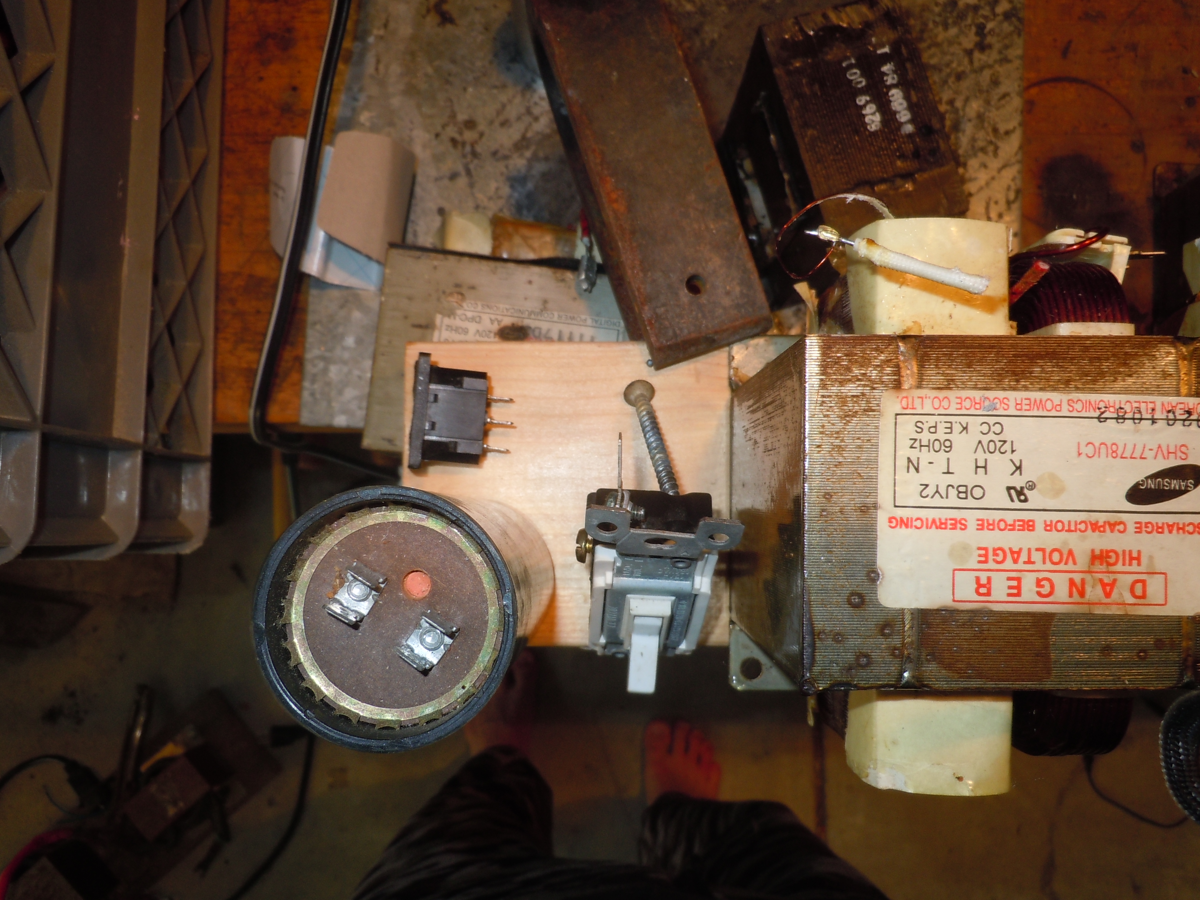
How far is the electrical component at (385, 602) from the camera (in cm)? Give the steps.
Edge pixels: (254, 606), (547, 606)
Real size: about 7.0 cm
Size in pixels = 547 - 254 = 293 px
Focal length: about 970 px
Distance from the camera = focal length * real size / size in pixels = 970 * 7.0 / 293 = 23.2 cm
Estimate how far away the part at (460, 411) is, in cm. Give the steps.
Edge pixels: (419, 352), (418, 467)
Real size: about 3.2 cm
Size in pixels = sqrt((419 - 418)^2 + (467 - 352)^2) = 115 px
Distance from the camera = focal length * real size / size in pixels = 970 * 3.2 / 115 = 27.0 cm
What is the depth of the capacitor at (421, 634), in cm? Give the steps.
Edge pixels: (254, 597), (551, 595)
Real size: about 7.1 cm
Size in pixels = sqrt((551 - 254)^2 + (597 - 595)^2) = 297 px
Distance from the camera = focal length * real size / size in pixels = 970 * 7.1 / 297 = 23.2 cm
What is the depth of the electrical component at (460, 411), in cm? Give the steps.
Edge pixels: (419, 353), (419, 467)
Real size: about 3.2 cm
Size in pixels = 467 - 353 = 114 px
Distance from the camera = focal length * real size / size in pixels = 970 * 3.2 / 114 = 27.2 cm
